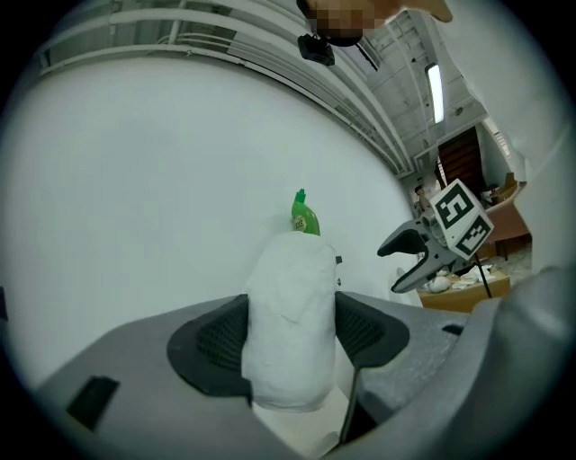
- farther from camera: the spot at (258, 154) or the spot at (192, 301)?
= spot at (258, 154)
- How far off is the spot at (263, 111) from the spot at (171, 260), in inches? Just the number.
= 30.3
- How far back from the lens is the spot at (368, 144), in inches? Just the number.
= 73.4
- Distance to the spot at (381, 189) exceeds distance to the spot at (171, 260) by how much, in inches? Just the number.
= 42.0
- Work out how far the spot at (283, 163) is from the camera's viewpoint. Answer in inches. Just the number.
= 20.5
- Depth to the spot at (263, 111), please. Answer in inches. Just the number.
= 22.8
